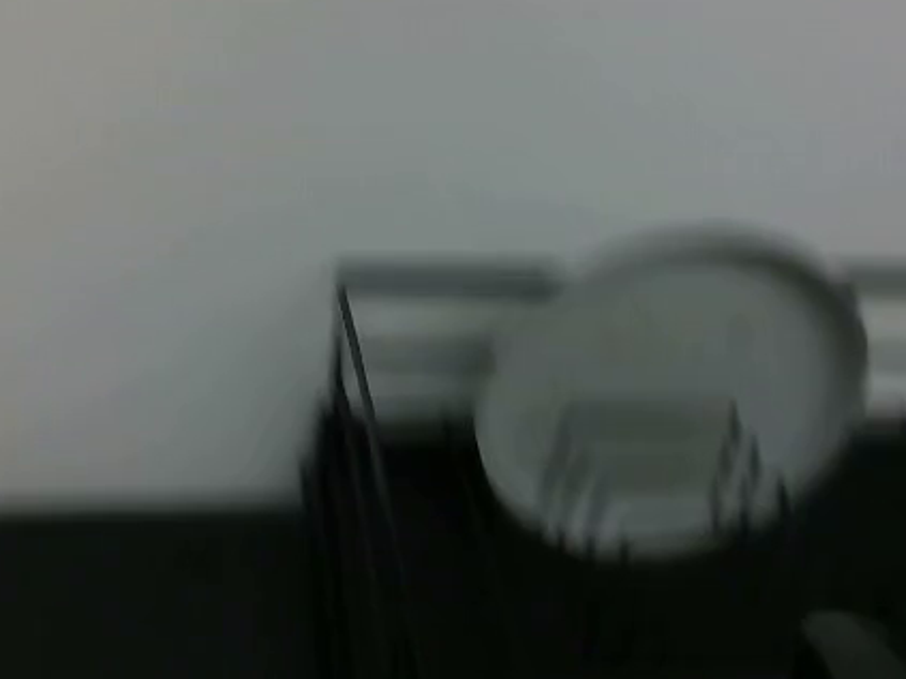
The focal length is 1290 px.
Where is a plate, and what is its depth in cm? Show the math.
Pixel: (682, 393)
Opposite edges: (521, 518), (834, 275)
Span in the image = √((834 − 521)² + (518 − 275)²) = 396 px
Physical span ≈ 19.6 cm
Depth = focal length × physical span ÷ span in the image = 1290 × 19.6 ÷ 396 = 63.8 cm
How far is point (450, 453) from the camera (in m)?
0.773
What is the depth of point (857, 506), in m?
0.763
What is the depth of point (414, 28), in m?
0.608
